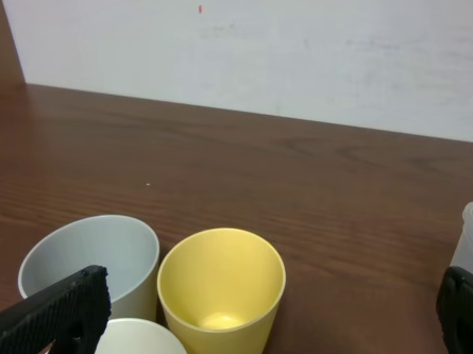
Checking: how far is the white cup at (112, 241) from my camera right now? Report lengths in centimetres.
The white cup at (112, 241) sits about 24.9 centimeters away.
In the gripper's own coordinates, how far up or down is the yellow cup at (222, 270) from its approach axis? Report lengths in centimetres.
For the arm to point straight at the yellow cup at (222, 270), its up/down shift in the end effector's frame is 11.0 centimeters down.
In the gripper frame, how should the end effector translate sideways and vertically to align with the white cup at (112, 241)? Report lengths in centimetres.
Aligning the claw with the white cup at (112, 241) in gripper coordinates takes 11.3 centimeters to the left and 8.6 centimeters down.
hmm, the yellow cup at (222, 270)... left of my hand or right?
Left for the yellow cup at (222, 270).
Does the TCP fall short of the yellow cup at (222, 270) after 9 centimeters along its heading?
yep
